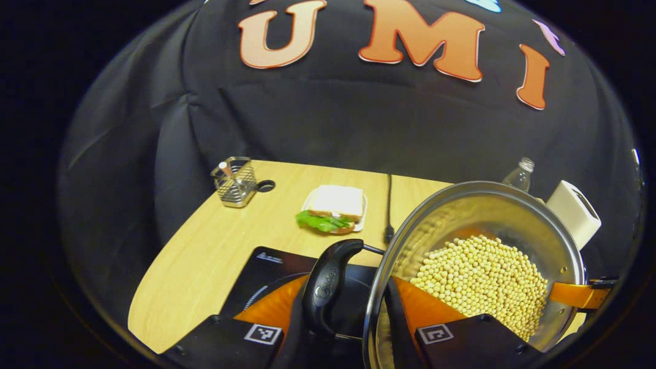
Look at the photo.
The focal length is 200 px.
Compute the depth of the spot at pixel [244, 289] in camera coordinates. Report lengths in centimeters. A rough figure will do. 23
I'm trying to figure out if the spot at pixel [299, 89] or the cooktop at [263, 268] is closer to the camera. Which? cooktop at [263, 268]
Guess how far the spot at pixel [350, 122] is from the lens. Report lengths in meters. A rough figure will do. 0.56
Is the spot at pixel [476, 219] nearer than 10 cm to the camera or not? No.
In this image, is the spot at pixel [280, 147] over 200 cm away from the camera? No.
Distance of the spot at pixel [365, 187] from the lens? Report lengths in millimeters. 526
